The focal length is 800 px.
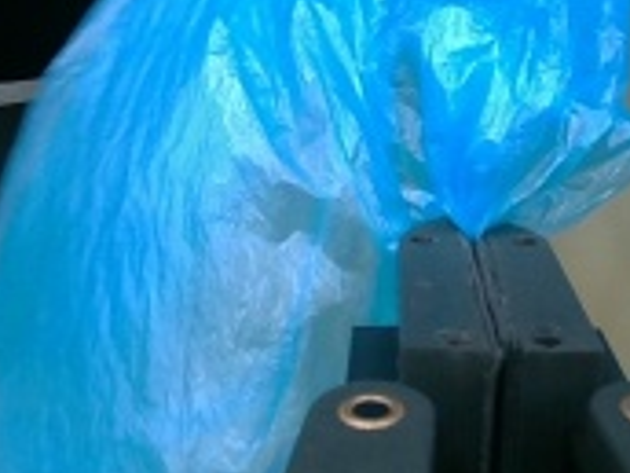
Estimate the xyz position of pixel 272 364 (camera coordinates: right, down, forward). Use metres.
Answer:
(-0.007, 0.022, 0.141)

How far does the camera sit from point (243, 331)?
5.78 inches

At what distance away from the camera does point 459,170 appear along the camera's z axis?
0.136 metres

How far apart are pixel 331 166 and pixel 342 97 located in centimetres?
1.6

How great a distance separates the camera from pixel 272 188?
152 mm

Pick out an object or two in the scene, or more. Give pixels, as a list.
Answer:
- bag (228, 214)

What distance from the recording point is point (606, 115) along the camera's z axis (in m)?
0.138

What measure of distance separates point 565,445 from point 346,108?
91mm

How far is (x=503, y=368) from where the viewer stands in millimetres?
81

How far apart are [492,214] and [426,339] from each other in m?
0.057

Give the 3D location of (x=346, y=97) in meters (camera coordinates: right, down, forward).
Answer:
(0.007, -0.027, 0.156)

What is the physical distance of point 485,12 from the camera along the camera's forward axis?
0.507ft

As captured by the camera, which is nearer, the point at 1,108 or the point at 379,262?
the point at 379,262

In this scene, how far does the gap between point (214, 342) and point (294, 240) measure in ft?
0.082

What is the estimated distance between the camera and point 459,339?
0.083 metres

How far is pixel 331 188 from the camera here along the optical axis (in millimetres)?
148
